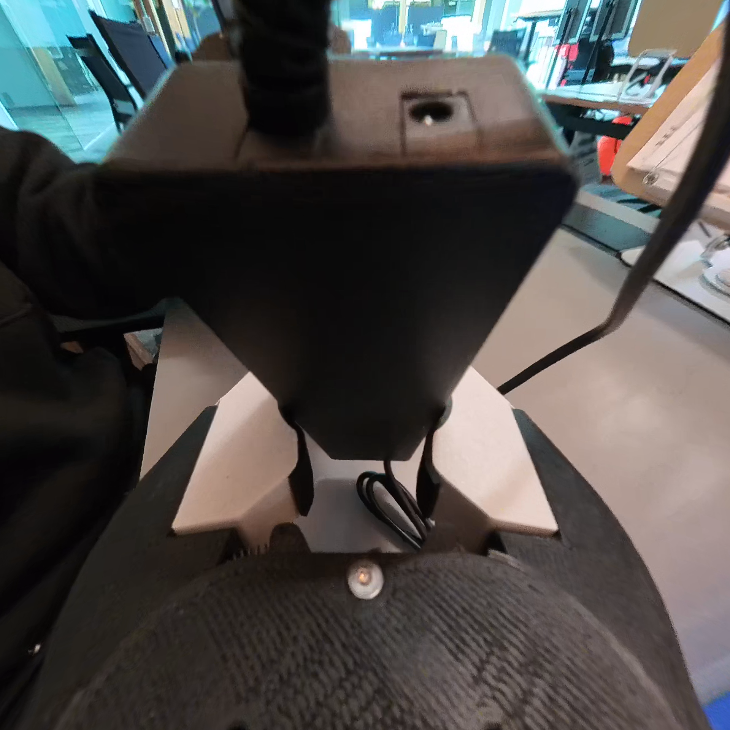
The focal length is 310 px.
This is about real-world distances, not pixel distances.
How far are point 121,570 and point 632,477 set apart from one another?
0.28 m

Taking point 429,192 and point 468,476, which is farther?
point 468,476

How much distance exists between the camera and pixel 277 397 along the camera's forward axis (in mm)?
82

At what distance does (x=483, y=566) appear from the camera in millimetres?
51

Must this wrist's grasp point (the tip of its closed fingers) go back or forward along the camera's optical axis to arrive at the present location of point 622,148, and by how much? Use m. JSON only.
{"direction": "forward", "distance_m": 0.213}

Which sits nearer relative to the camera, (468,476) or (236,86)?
(236,86)

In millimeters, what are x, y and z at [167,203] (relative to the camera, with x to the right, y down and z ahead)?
(-21, -17, 32)

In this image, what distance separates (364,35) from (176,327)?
241.83 inches

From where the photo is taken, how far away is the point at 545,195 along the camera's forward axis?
0.03m

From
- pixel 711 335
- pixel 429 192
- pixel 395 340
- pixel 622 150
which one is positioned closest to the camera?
pixel 429 192

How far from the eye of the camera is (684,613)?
16.1cm

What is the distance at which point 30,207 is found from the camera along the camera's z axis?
278 millimetres

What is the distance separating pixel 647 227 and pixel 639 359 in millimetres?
349

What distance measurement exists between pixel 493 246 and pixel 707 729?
0.07 metres

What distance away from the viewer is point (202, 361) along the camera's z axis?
0.965ft

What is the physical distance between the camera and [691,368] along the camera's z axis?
282 mm

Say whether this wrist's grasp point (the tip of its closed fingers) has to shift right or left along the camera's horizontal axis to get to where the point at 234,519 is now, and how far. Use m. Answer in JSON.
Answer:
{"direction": "left", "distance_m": 0.026}

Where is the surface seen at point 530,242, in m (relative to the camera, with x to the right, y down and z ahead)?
(0.020, -0.015, 0.037)

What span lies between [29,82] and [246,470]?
5.96 meters

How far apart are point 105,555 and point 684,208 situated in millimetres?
112

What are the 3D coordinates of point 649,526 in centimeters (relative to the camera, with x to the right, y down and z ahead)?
(17.8, 10.0, 19.1)

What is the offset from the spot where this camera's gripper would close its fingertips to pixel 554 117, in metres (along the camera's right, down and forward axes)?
(1.091, -1.408, 1.607)

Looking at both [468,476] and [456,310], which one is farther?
[468,476]

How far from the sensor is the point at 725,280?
1.184 feet

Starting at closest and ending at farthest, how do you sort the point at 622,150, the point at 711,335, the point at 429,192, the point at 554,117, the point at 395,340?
the point at 429,192 < the point at 395,340 < the point at 711,335 < the point at 622,150 < the point at 554,117

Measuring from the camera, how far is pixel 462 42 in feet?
13.48

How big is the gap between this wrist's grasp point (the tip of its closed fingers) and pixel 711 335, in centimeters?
38.8
